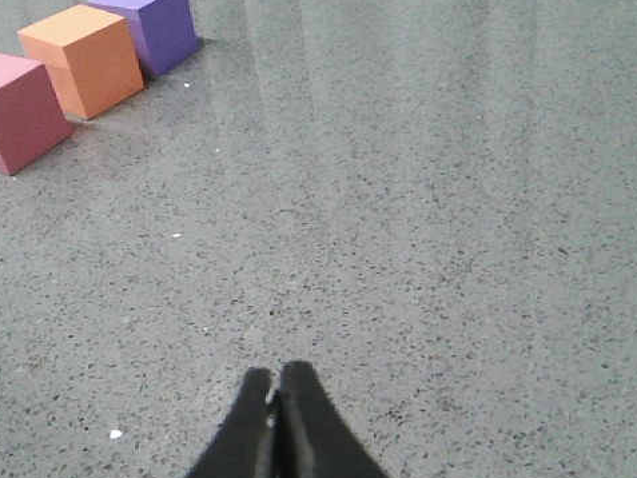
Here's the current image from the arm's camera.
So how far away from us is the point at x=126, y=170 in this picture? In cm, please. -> Roughly 44.3 cm
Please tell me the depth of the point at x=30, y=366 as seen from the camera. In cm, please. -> Roughly 31.5 cm
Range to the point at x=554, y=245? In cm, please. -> Roughly 35.4 cm
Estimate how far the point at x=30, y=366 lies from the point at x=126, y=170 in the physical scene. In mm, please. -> Roughly 169 mm
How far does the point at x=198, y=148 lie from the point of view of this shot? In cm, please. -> Roughly 45.7 cm
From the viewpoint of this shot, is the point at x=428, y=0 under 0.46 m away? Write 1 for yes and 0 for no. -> 0
